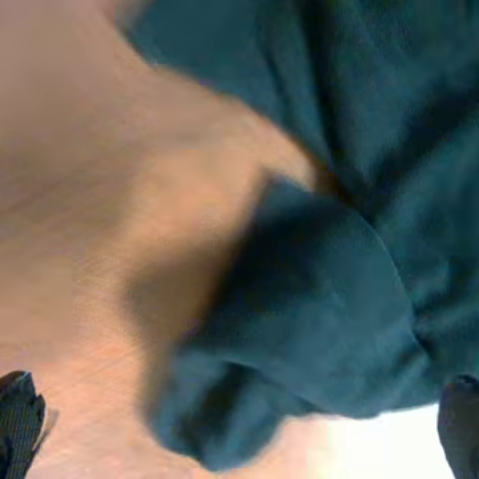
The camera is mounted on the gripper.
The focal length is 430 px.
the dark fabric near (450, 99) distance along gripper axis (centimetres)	14.3
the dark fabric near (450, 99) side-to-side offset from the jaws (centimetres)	right 10.0
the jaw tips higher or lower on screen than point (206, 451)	higher
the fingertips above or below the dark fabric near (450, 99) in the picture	below
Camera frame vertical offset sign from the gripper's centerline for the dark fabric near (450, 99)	up
